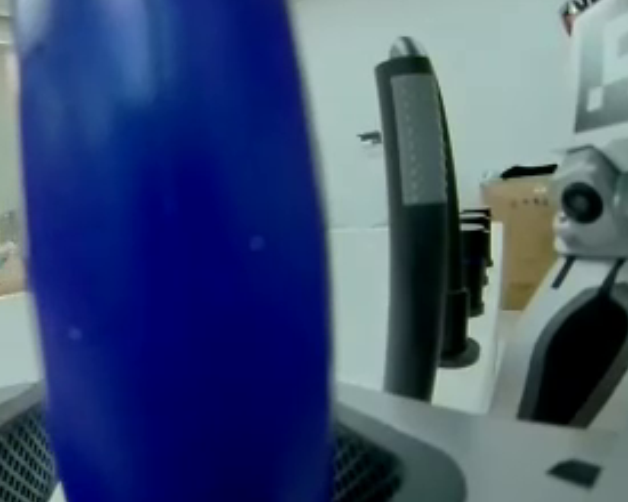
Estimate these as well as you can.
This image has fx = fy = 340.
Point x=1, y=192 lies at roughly 2.05m from the camera.
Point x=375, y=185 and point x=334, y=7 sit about 1.61m from each other.
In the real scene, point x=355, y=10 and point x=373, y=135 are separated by 1.11m, point to point.
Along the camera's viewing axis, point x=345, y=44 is 2.82m out.
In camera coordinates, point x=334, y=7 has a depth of 2.77m.
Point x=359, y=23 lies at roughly 2.73m from the camera.
